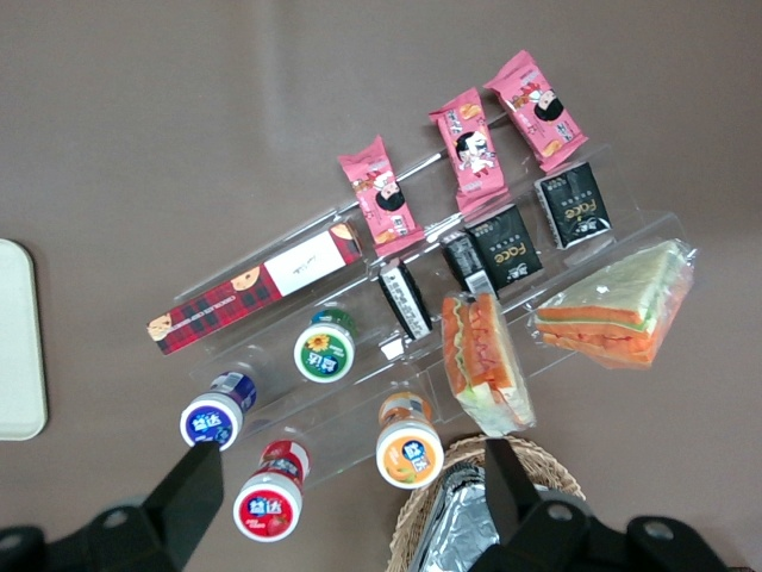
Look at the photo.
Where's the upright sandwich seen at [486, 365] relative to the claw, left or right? Confirmed: right.
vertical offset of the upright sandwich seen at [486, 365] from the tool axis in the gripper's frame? Shift 32 mm down.
